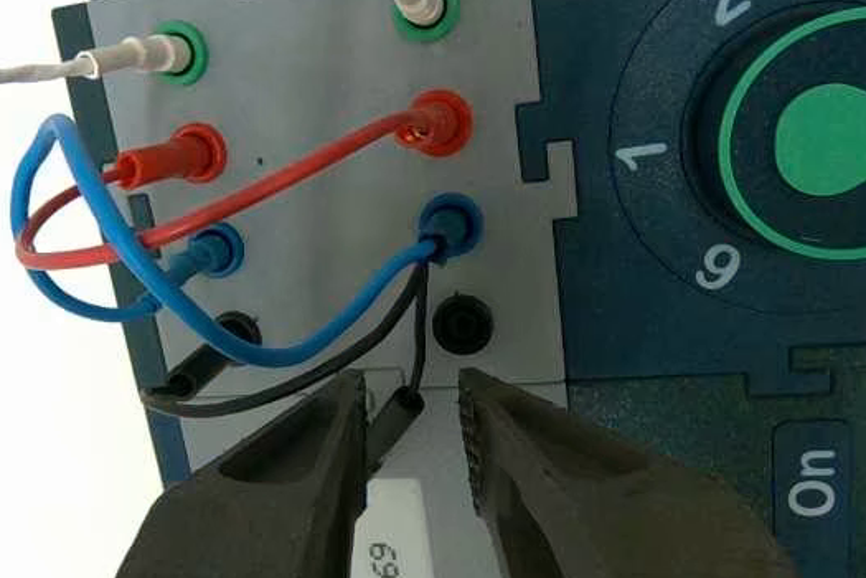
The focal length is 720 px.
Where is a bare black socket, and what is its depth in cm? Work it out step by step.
Pixel: (462, 324)
Endpoints: (433, 324), (494, 324)
Span in pixels = 494 − 433 = 61 px
Actual span ≈ 1.4 cm
Depth = focal length × actual span ÷ span in pixels = 720 × 1.4 ÷ 61 = 16.5 cm
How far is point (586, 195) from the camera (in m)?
0.15
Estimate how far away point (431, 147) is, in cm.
14.9
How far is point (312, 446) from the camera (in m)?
0.10
